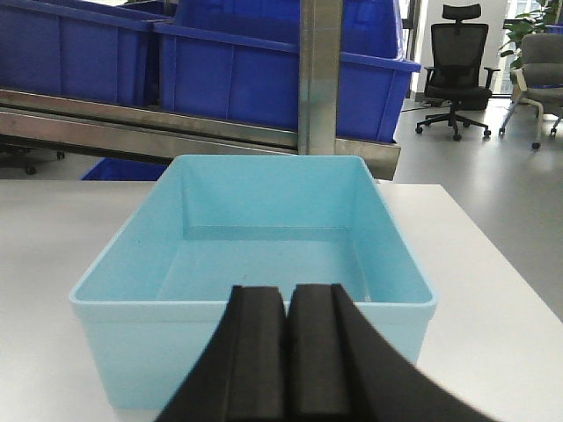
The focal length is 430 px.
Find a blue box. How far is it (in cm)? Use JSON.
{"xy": [282, 221], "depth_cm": 57.3}
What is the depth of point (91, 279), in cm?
30.8
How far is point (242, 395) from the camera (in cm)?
7.4
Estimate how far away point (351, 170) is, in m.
0.54
